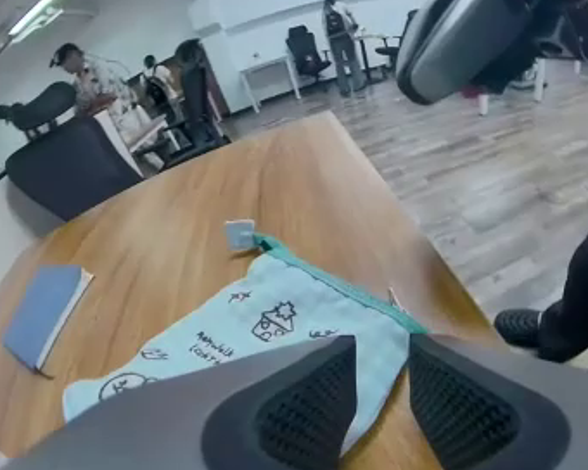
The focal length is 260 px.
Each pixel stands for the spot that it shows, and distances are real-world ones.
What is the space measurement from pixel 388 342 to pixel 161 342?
14.4 centimetres

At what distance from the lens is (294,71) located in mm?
3892

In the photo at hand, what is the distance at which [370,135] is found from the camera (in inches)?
83.10

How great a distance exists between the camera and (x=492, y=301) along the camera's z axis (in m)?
0.759

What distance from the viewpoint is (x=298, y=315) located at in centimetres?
16.9

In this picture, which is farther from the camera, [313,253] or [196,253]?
[196,253]

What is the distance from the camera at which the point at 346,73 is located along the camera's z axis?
3.280 meters

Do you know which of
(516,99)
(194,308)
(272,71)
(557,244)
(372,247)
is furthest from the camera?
(272,71)

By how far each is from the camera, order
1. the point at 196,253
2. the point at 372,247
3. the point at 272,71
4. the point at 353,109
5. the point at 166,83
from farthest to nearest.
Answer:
the point at 272,71, the point at 166,83, the point at 353,109, the point at 196,253, the point at 372,247

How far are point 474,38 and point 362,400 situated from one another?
0.191 metres

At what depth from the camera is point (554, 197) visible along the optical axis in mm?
878

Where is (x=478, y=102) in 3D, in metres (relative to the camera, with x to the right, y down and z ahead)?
(1.730, -1.318, 1.914)

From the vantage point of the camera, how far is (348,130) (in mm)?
2360

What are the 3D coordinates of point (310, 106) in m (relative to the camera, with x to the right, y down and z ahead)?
(0.153, -1.794, 3.450)

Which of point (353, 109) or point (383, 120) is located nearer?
point (383, 120)

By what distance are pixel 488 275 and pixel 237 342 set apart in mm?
1028

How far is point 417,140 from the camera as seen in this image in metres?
1.765

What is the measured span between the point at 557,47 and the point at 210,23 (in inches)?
187.16

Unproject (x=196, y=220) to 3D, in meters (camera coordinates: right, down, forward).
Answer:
(-0.127, -0.017, 0.351)

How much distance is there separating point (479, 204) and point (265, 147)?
1.159 m

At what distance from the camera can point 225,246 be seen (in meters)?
0.283

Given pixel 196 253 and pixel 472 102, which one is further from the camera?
pixel 472 102

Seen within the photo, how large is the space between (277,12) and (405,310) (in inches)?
185.64
